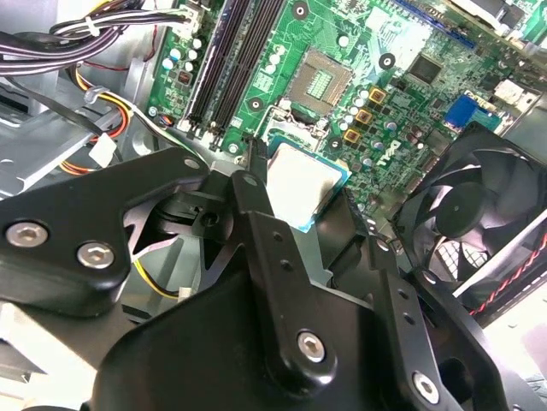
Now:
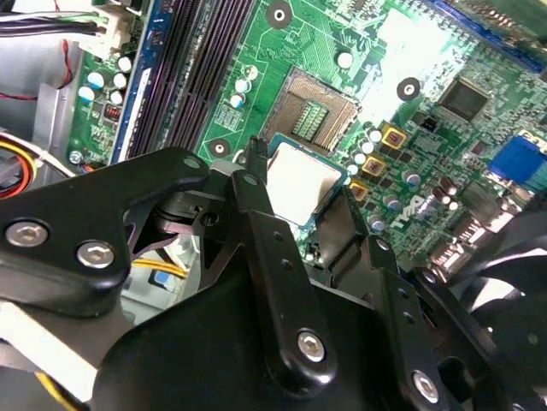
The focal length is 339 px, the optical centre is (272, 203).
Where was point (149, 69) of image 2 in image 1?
[214, 46]
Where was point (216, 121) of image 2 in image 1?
[254, 84]
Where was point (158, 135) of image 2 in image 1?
[213, 95]
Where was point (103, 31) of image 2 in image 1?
[189, 21]
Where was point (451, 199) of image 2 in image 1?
[418, 141]
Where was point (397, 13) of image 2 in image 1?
[378, 9]
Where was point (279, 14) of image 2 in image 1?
[300, 10]
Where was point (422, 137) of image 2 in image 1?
[397, 96]
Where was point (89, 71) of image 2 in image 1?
[169, 49]
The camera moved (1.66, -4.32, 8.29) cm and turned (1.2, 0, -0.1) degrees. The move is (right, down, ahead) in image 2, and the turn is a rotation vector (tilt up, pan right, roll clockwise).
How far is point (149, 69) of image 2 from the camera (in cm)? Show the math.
Same point in image 1: (214, 46)
Lens distortion: small
With the camera's turn undone = (214, 46) rotated by (-1.2, 0, 0.1) degrees = (215, 54)
Parallax in x = 215 - 149 = 66 px
Pixels from centre = 215 - 272 = -57 px
Depth = (focal length × move right - pixels from centre × move ahead) / parallax = (339 × 1.66 - (-57) × 8.29) / 66 = (562.74 - (-472.53)) / 66 = 1035.27 / 66 = 15.7 cm
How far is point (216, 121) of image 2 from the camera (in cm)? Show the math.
Same point in image 1: (254, 84)
Lens distortion: small
With the camera's turn undone = (254, 84) rotated by (-1.2, 0, 0.1) degrees = (254, 92)
Parallax in x = 254 - 216 = 38 px
Pixels from centre = 254 - 272 = -18 px
Depth = (focal length × move right - pixels from centre × move ahead) / parallax = (339 × 1.66 - (-18) × 8.29) / 38 = (562.74 - (-149.22)) / 38 = 711.96 / 38 = 18.7 cm
